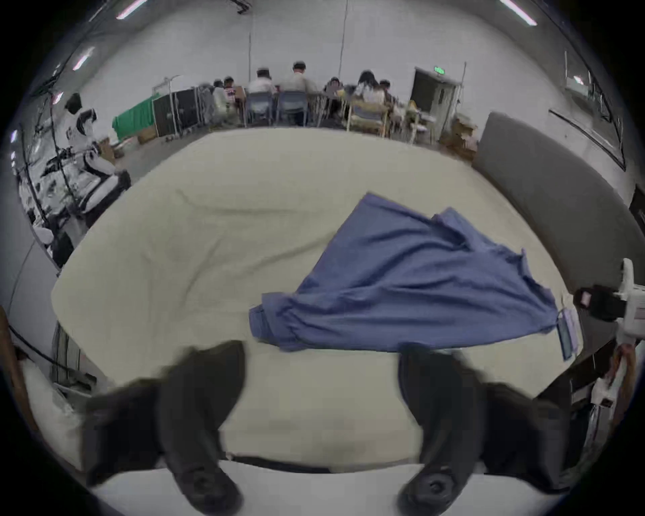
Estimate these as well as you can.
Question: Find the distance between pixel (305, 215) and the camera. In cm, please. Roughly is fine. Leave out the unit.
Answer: 41

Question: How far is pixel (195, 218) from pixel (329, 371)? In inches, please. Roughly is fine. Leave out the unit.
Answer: 17

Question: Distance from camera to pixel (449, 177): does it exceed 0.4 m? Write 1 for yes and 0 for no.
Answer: 1

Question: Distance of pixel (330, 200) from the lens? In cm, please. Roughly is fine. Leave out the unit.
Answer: 46

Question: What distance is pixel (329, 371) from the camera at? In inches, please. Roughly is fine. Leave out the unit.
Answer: 8

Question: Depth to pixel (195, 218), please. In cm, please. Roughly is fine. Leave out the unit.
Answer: 39

